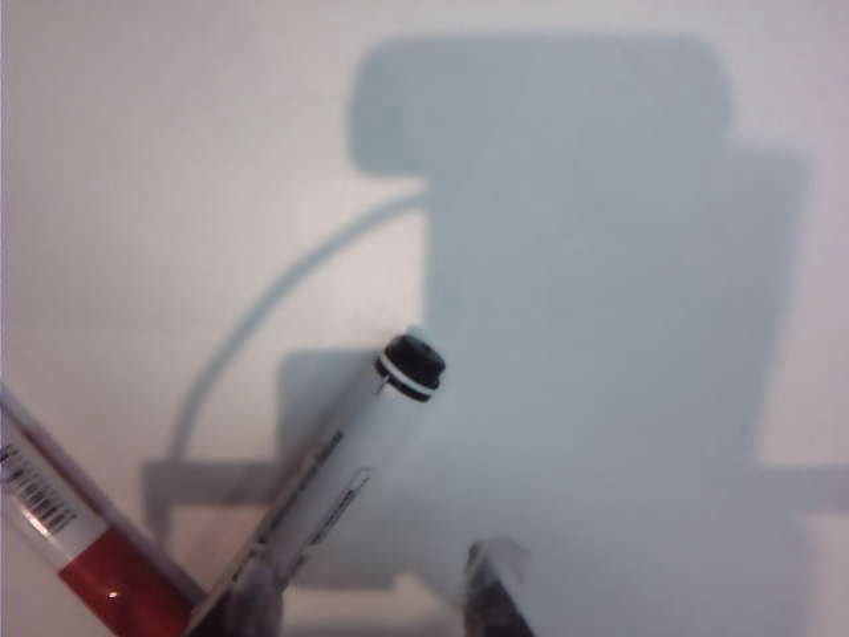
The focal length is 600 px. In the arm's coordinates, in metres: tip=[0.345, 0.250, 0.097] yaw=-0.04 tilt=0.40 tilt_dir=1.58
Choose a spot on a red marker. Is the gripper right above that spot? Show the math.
Red marker: at (66, 531)
Where the gripper would land: (403, 436)
Gap right in the picture ≈ -0.081 m
Gap up in the picture ≈ -0.024 m
Picture right, in the arm's axes = (cos(yaw), sin(yaw)) = (cos(-0.04), sin(-0.04)) = (0.999, -0.040)
Picture up, in the arm's axes = (-sin(yaw), cos(yaw)) = (0.040, 0.999)
Move = gap right × picture right + gap up × picture up = -0.081 × (0.999, -0.040) + (-0.024) × (0.040, 0.999) = (-0.082, -0.021) m
New position = tip + move = (0.345, 0.250) + (-0.082, -0.021) = (0.263, 0.229) m
Length of the move = √((-0.082)² + (-0.021)²) = 0.085 m
Lined up (within 0.02 m)? 0.085 ≥ 0.02, so no
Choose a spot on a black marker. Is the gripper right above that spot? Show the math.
Black marker: at (345, 485)
Where the gripper would land: (403, 436)
Gap right in the picture ≈ -0.013 m
Gap up in the picture ≈ -0.010 m
Picture right, in the arm's axes = (cos(yaw), sin(yaw)) = (cos(-0.04), sin(-0.04)) = (0.999, -0.040)
Picture up, in the arm's axes = (-sin(yaw), cos(yaw)) = (0.040, 0.999)
Move = gap right × picture right + gap up × picture up = -0.013 × (0.999, -0.040) + (-0.010) × (0.040, 0.999) = (-0.013, -0.009) m
New position = tip + move = (0.345, 0.250) + (-0.013, -0.009) = (0.332, 0.241) m
Length of the move = √((-0.013)² + (-0.009)²) = 0.016 m
Lined up (within 0.02 m)? 0.016 < 0.02, so yes
